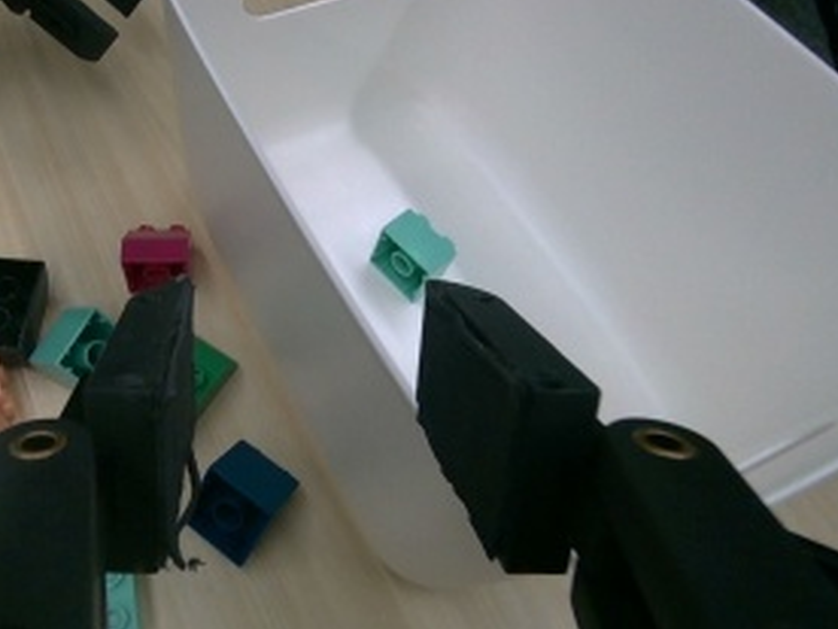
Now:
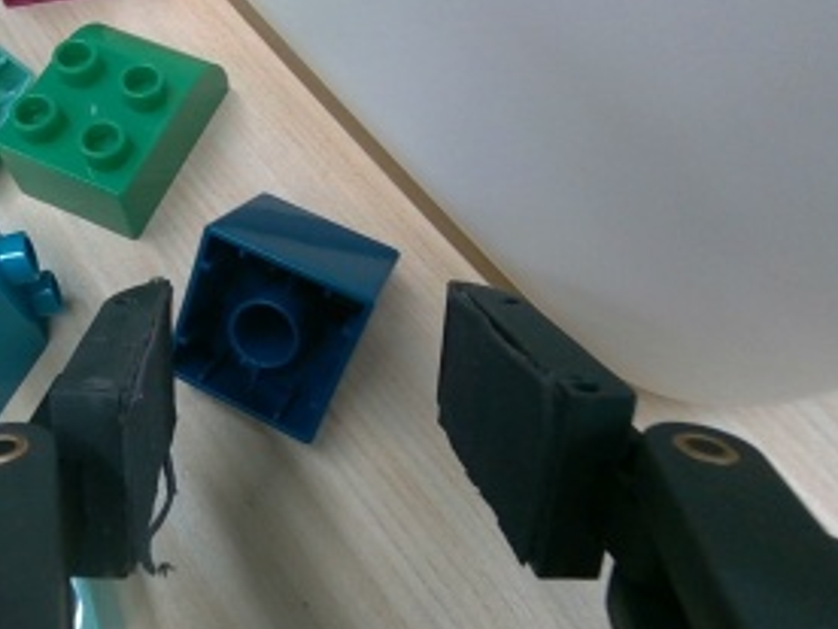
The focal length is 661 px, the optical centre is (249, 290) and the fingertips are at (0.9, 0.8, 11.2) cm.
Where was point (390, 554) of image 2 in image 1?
[269, 627]
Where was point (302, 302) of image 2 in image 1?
[246, 504]
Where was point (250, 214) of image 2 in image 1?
[231, 456]
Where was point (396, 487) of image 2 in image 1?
[278, 594]
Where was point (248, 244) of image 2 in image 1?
[225, 476]
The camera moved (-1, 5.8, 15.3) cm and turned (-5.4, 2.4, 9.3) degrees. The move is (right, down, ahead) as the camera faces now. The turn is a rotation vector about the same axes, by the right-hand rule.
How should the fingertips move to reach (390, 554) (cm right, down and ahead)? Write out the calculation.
Same point in image 1: (269, 627)
Lens distortion: small
With the camera's turn undone = (269, 627) rotated by (5.4, -2.4, -9.3) degrees = (288, 547)
Parallax in x = 288 - 390 = -102 px
Pixels from centre = 288 - 249 = 39 px
Depth = (focal length * move right - pixels from centre * move ahead) / parallax = (661 * (-1) - 39 * 15.3) / (-102) = (-661 - 596.7) / (-102) = -1257.7 / (-102) = 12.3 cm
Right of the camera = (x - centre x) * depth / focal length = (390 - 249) * 12.3 / 661 = 2.6 cm
Down from the camera = (y - centre y) * depth / focal length = (554 - 290) * 12.3 / 661 = 4.9 cm
From the fingertips = (right, down, depth) - fingertips = (2.6, 4.9, 12.3) - (0.9, 0.8, 11.2) = (1.7, 4.1, 1.1) cm
Between the fingers? no
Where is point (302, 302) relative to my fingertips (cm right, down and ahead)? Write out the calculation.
Same point in image 1: (246, 504)
Lens distortion: small
With the camera's turn undone = (246, 504) rotated by (5.4, -2.4, -9.3) degrees = (248, 437)
Parallax in y = 437 - 302 = 135 px
Pixels from centre = 437 - 290 = 147 px
Depth = (focal length * move down - pixels from centre * move ahead) / parallax = (661 * 5.8 - 147 * 15.3) / 135 = (3833.8 - 2249.1) / 135 = 1584.7 / 135 = 11.7 cm
Right of the camera = (x - centre x) * depth / focal length = (302 - 249) * 11.7 / 661 = 0.9 cm
Down from the camera = (y - centre y) * depth / focal length = (302 - 290) * 11.7 / 661 = 0.2 cm
From the fingertips = (right, down, depth) - fingertips = (0.9, 0.2, 11.7) - (0.9, 0.8, 11.2) = (0.0, -0.6, 0.5) cm
Between the fingers? maybe
